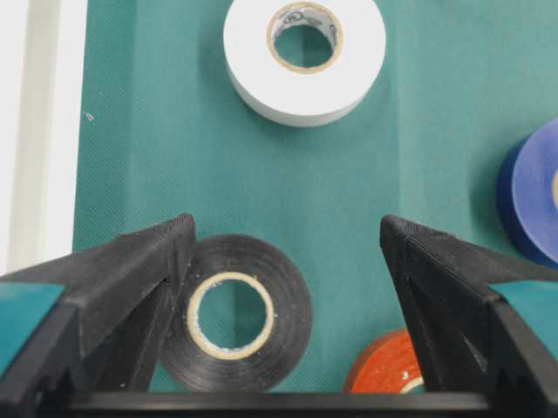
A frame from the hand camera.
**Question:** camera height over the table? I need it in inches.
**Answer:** 10.2 inches

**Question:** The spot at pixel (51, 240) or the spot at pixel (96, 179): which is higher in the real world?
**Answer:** The spot at pixel (51, 240)

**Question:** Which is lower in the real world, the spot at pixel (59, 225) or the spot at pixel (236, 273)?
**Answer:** The spot at pixel (236, 273)

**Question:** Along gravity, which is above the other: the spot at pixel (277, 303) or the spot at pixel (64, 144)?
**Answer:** The spot at pixel (64, 144)

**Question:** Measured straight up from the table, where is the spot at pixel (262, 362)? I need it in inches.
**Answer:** 0.7 inches

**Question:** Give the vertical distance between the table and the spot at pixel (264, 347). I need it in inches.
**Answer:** 0.7 inches

